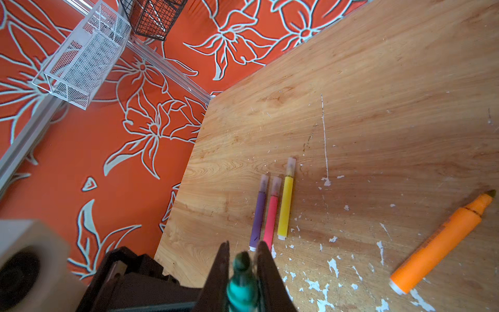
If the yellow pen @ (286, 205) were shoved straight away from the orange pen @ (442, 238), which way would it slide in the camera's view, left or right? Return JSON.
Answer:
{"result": "left"}
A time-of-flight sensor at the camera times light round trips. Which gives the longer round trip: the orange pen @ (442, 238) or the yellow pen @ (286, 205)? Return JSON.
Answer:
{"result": "the yellow pen"}
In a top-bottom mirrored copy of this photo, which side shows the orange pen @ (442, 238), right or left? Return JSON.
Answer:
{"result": "right"}
